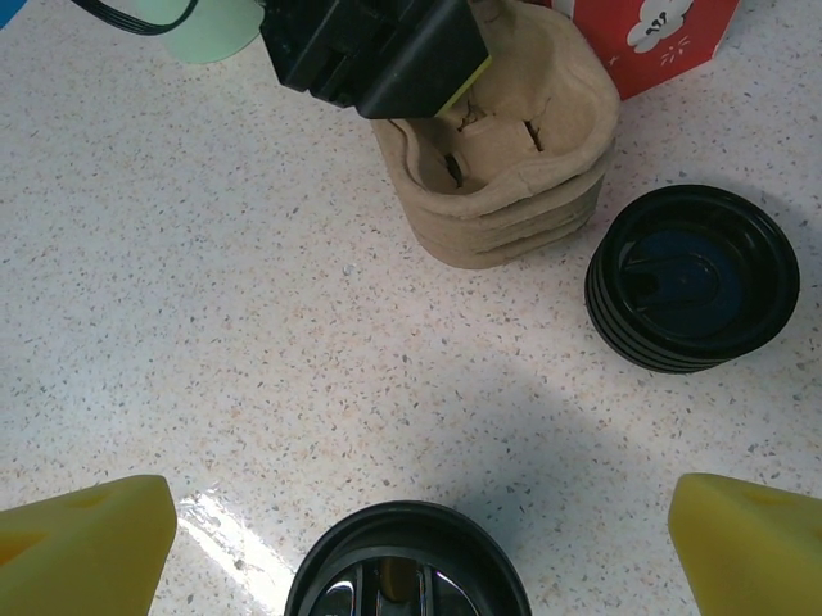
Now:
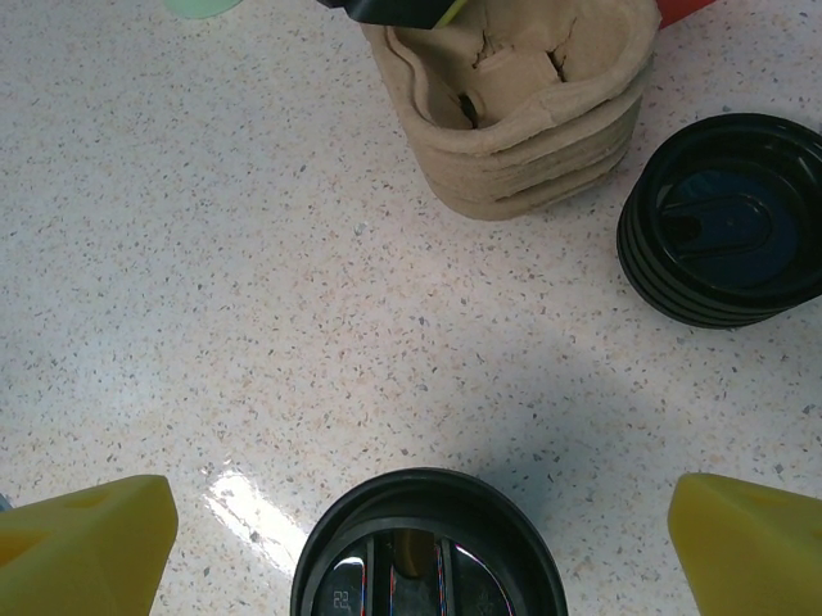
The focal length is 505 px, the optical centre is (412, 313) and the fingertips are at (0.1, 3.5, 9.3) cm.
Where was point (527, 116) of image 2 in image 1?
[507, 186]
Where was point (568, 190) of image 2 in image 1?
[540, 245]
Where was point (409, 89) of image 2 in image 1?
[402, 154]
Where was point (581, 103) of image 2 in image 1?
[554, 177]
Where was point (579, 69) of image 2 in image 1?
[553, 141]
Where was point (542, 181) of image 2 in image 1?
[517, 238]
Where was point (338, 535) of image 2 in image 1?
[329, 562]
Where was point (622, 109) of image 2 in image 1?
[588, 185]
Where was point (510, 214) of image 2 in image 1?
[488, 265]
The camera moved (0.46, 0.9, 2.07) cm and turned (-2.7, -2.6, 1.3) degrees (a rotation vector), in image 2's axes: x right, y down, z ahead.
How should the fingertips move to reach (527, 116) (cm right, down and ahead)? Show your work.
Match in image 1: (507, 186)
Lens distortion: small
Without the rotation = (507, 186) rotated by (2.7, 2.6, -1.3) degrees = (529, 157)
Shift in y = 157 - 116 = 41 px
Pixels from centre = 157 - 313 = -156 px
Depth = (focal length * move down - pixels from centre * move ahead) / shift = (505 * 0.9 - (-156) * 2.07) / 41 = (454.5 - (-322.92)) / 41 = 777.42 / 41 = 19.0 cm
Right of the camera = (x - centre x) * depth / focal length = (527 - 412) * 19.0 / 505 = 4.3 cm
Down from the camera = (y - centre y) * depth / focal length = (116 - 313) * 19.0 / 505 = -7.4 cm
From the fingertips = (right, down, depth) - fingertips = (4.3, -7.4, 19.0) - (0.1, 3.5, 9.3) = (4.2, -10.9, 9.7) cm
Is that point where the fingertips would close? no
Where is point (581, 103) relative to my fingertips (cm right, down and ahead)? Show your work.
Match in image 1: (554, 177)
Lens distortion: small
Without the rotation = (554, 177) rotated by (2.7, 2.6, -1.3) degrees = (578, 145)
Shift in y = 145 - 103 = 42 px
Pixels from centre = 145 - 313 = -168 px
Depth = (focal length * move down - pixels from centre * move ahead) / shift = (505 * 0.9 - (-168) * 2.07) / 42 = (454.5 - (-347.76)) / 42 = 802.26 / 42 = 19.1 cm
Right of the camera = (x - centre x) * depth / focal length = (581 - 412) * 19.1 / 505 = 6.4 cm
Down from the camera = (y - centre y) * depth / focal length = (103 - 313) * 19.1 / 505 = -7.9 cm
From the fingertips = (right, down, depth) - fingertips = (6.4, -7.9, 19.1) - (0.1, 3.5, 9.3) = (6.3, -11.4, 9.8) cm
Is that point where the fingertips would close? no
